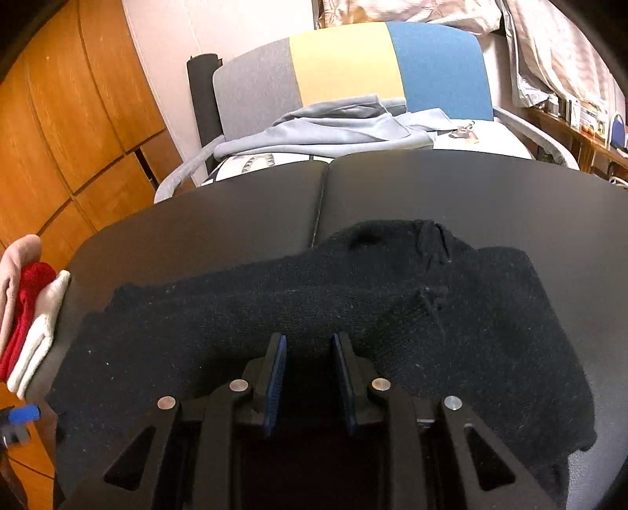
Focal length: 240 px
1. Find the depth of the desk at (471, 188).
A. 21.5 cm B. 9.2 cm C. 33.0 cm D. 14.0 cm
A
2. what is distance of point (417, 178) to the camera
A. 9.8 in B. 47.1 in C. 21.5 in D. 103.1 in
A
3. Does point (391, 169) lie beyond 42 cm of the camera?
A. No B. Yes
A
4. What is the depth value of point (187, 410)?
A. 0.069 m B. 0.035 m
A
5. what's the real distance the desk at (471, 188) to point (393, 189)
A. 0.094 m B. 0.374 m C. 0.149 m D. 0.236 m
A
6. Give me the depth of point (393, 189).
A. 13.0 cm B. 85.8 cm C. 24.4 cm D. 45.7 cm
C
